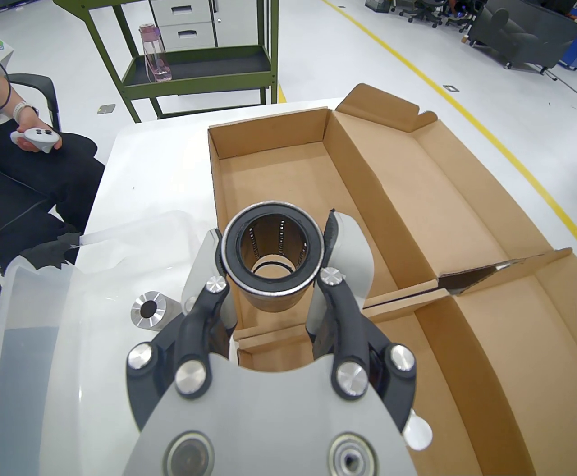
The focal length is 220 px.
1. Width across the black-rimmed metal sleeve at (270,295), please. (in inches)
2.0in.
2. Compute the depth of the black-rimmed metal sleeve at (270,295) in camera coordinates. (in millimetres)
97mm.
